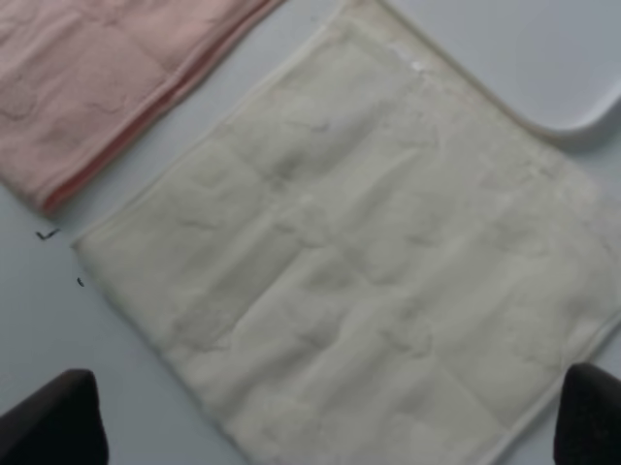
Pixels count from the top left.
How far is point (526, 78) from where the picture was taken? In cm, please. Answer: Somewhere near 37.1 cm.
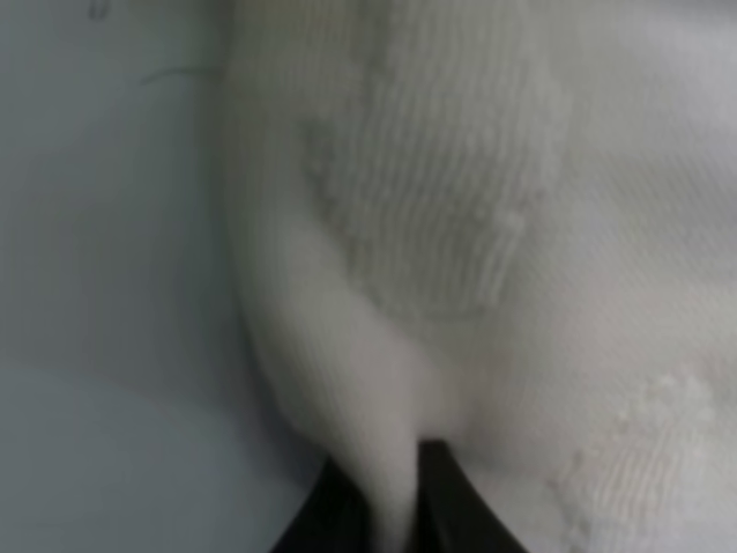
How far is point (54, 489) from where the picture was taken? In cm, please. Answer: Somewhere near 11.2 cm.
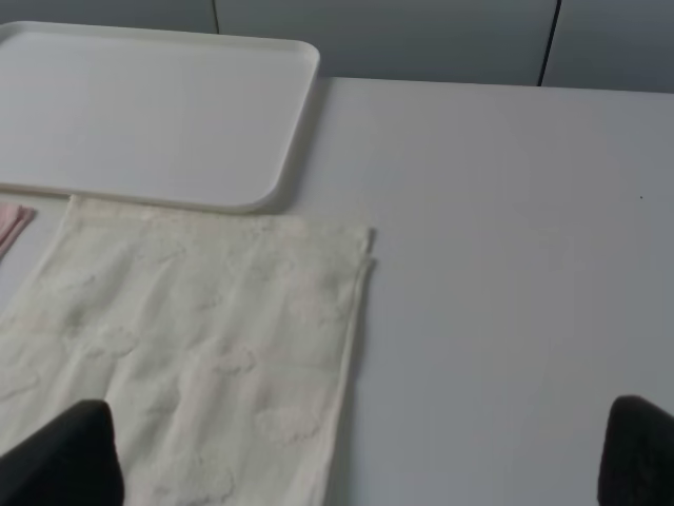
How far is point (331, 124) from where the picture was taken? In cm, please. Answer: Somewhere near 60.1 cm.
